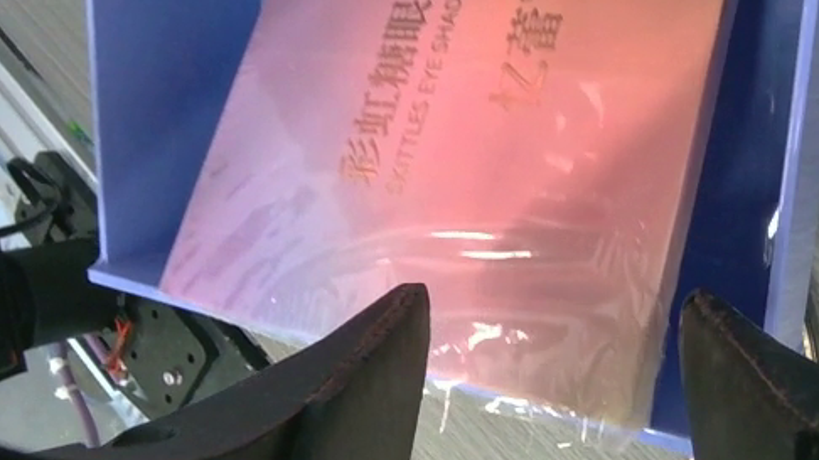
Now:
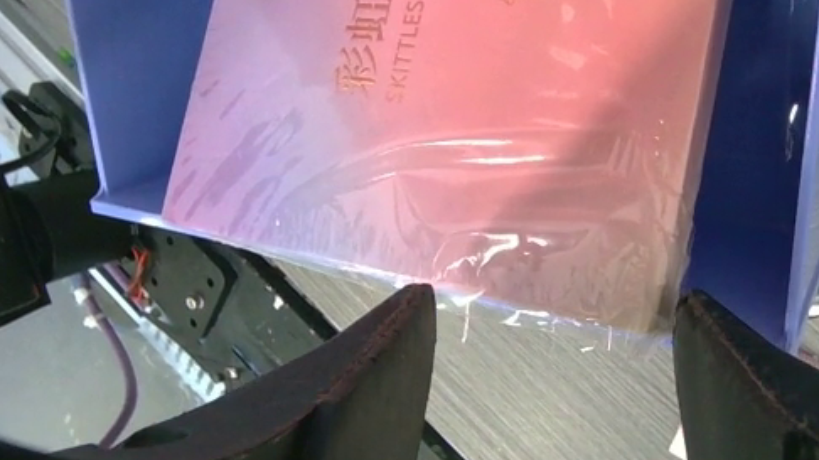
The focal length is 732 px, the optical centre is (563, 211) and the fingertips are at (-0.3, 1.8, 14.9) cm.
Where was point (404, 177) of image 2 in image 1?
[397, 264]
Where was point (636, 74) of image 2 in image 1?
[621, 180]
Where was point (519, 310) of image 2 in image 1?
[499, 397]
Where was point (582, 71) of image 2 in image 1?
[571, 174]
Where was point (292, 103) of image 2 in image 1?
[297, 188]
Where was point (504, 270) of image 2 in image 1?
[487, 359]
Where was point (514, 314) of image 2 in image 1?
[494, 401]
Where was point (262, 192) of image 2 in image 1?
[260, 271]
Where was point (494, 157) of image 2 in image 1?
[485, 250]
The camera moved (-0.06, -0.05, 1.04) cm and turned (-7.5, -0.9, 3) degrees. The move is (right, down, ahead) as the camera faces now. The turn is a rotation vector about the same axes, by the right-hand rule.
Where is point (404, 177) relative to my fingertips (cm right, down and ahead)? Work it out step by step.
Same point in image 1: (397, 264)
Lens distortion: small
Corrected for the turn = (397, 264) rotated by (7.5, 0.9, -3) degrees = (410, 176)
Disparity in x = 410 - 404 = 6 px, too small to triangulate
Estimated depth ≈ 17.6 cm
Right of the camera = (x - centre x) * depth / focal length = (404 - 563) * 17.6 / 732 = -3.8 cm
Down from the camera = (y - centre y) * depth / focal length = (177 - 211) * 17.6 / 732 = -0.8 cm
Offset = (right, down, depth) - fingertips = (-3.8, -0.8, 17.6) - (-0.3, 1.8, 14.9) = (-3.5, -2.6, 2.7) cm
Would the fingertips close on that exact spot? no
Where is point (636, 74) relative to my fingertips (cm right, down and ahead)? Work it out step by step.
Same point in image 1: (621, 180)
Lens distortion: small
Corrected for the turn = (621, 180) rotated by (7.5, 0.9, -3) degrees = (629, 79)
Disparity in x = 629 - 636 = -7 px, too small to triangulate
Estimated depth ≈ 15.6 cm
Right of the camera = (x - centre x) * depth / focal length = (636 - 563) * 15.6 / 732 = 1.6 cm
Down from the camera = (y - centre y) * depth / focal length = (74 - 211) * 15.6 / 732 = -2.9 cm
Offset = (right, down, depth) - fingertips = (1.6, -2.9, 15.6) - (-0.3, 1.8, 14.9) = (1.9, -4.7, 0.7) cm
Would the fingertips close on that exact spot? no
